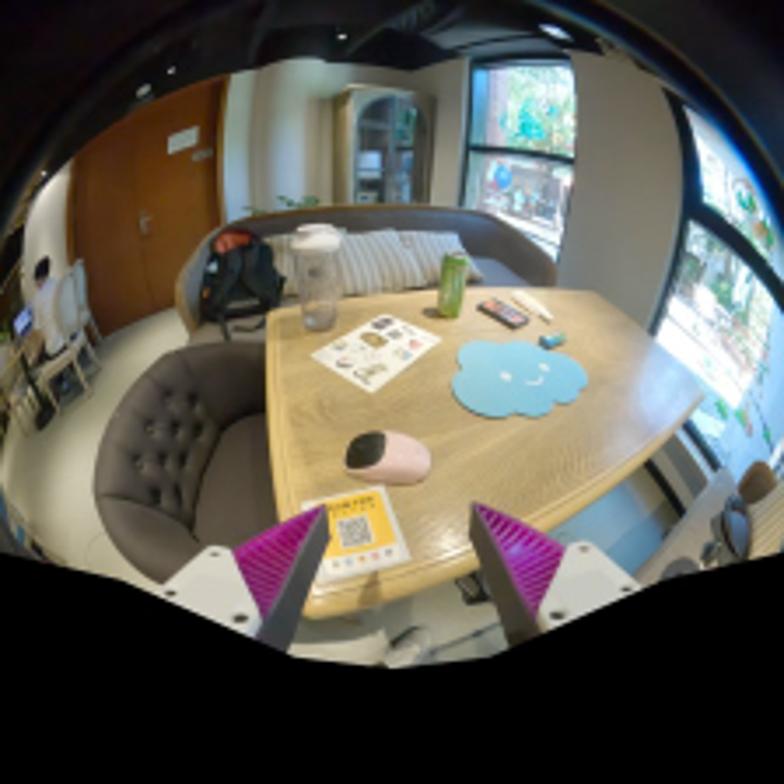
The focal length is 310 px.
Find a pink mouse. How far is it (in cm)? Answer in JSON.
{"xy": [386, 456], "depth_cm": 34.4}
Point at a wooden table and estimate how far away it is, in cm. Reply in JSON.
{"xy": [526, 439], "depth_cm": 41.8}
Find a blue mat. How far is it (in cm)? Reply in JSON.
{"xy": [523, 379], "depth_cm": 51.9}
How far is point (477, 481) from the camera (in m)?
0.363
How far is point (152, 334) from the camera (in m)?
2.108
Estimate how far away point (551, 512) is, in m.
0.326
